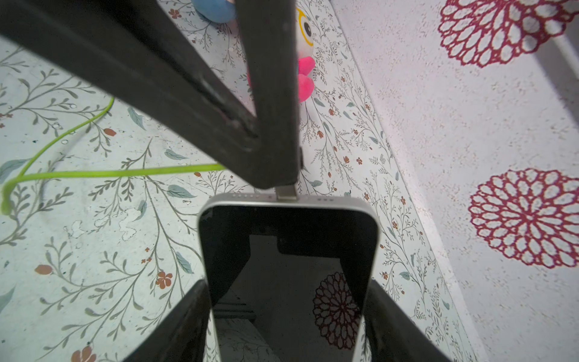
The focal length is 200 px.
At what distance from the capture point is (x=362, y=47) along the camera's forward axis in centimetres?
59.8

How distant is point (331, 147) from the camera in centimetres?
41.5

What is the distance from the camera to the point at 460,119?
0.441m

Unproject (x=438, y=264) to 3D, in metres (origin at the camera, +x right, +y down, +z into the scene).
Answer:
(0.360, 0.192, 0.479)

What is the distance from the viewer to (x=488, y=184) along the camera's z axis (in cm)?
42.0

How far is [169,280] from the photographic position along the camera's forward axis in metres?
0.213

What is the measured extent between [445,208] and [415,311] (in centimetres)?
23.9

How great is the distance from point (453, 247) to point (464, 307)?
127mm

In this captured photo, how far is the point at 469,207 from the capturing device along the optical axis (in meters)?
0.450

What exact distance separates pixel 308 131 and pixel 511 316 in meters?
0.548

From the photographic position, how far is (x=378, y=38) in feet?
1.830

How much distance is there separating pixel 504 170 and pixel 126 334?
632 millimetres

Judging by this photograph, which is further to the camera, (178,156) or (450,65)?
(450,65)

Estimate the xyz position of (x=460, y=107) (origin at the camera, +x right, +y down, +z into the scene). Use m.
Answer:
(0.378, -0.142, 0.439)

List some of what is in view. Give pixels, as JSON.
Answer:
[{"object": "phone", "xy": [288, 250]}]

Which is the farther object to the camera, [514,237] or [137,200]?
[514,237]

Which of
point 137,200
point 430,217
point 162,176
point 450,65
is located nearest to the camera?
point 137,200

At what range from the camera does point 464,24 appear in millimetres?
415
